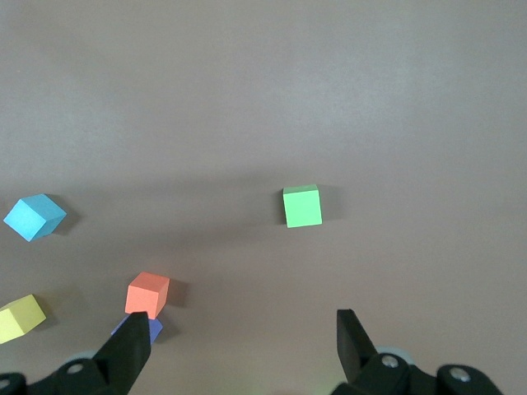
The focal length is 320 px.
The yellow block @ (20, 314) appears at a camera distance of 63.7 cm.
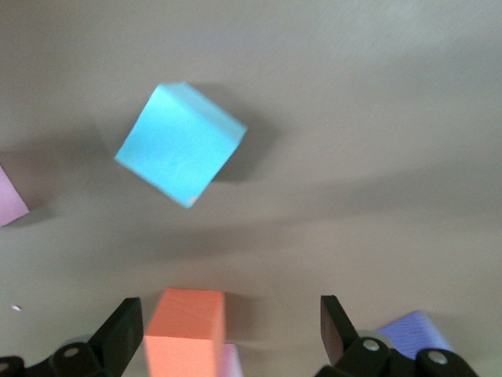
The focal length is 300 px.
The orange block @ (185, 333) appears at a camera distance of 25.7 cm.
